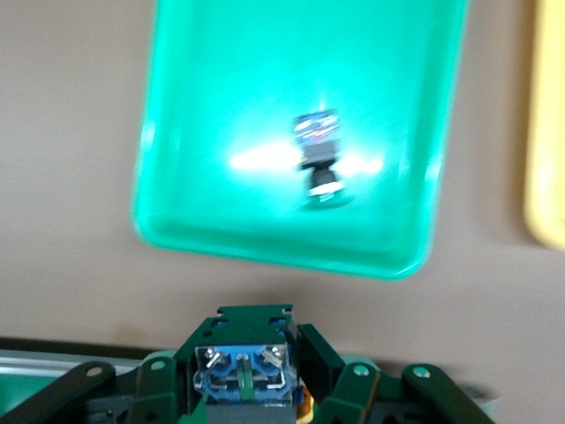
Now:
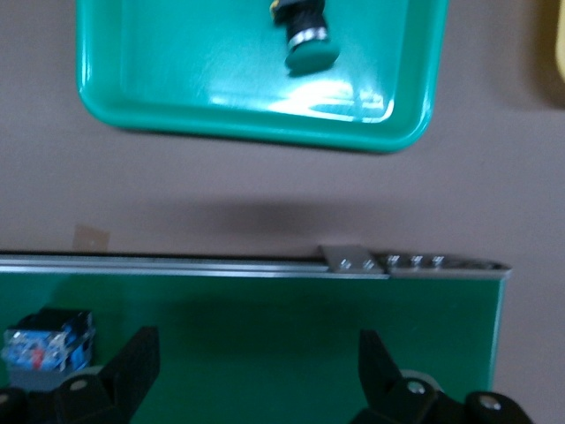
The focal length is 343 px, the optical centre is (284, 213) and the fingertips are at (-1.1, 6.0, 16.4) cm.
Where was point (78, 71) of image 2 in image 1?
[133, 201]
